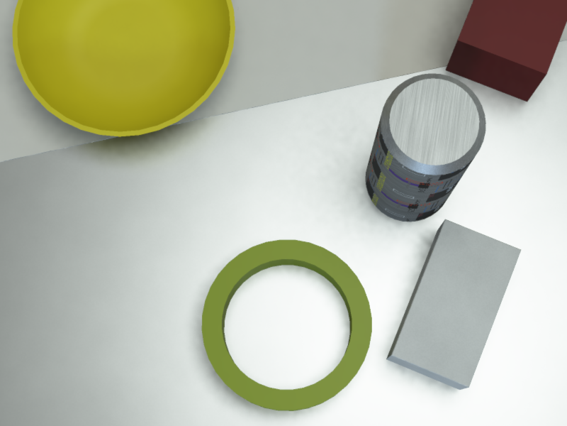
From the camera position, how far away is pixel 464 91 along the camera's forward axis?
0.559 meters

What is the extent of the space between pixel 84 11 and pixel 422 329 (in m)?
0.292

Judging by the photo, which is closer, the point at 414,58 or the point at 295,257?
the point at 295,257

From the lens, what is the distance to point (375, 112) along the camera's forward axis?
2.285 feet

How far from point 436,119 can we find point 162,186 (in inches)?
8.00

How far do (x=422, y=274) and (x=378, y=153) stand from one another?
0.095m

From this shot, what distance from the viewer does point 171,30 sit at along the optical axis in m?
0.703

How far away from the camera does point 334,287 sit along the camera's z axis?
67.6 centimetres

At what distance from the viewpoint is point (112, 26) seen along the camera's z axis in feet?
2.310

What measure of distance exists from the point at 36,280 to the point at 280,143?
0.171 m

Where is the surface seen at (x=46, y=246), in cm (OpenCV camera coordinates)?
(-14.6, 2.1, 68.2)

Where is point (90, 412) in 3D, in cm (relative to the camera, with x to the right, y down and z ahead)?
(-11.5, 11.9, 66.3)

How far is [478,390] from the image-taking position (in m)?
0.663

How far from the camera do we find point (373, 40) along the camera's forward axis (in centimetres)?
70.5

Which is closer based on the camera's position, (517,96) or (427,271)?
(427,271)

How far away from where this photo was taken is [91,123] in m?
0.669
